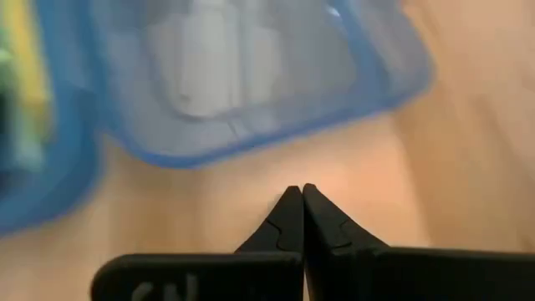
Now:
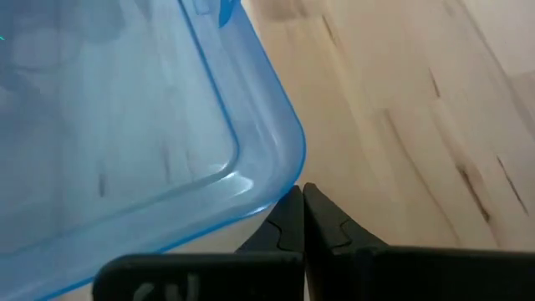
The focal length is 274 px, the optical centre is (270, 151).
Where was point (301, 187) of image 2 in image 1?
on the gripper
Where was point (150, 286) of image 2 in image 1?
on the gripper
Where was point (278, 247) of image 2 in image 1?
on the gripper
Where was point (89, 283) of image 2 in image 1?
on the gripper
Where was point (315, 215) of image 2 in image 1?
on the gripper
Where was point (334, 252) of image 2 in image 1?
on the gripper
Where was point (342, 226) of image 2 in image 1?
on the gripper
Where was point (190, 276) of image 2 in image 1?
on the gripper
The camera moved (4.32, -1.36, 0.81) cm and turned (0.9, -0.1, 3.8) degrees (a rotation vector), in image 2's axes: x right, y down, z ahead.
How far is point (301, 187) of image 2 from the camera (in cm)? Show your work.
Same point in image 1: it moves with the camera, so can't triangulate
Estimated depth ≈ 11.7 cm
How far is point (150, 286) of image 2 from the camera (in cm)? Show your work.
Same point in image 1: it moves with the camera, so can't triangulate
Estimated depth ≈ 3.7 cm
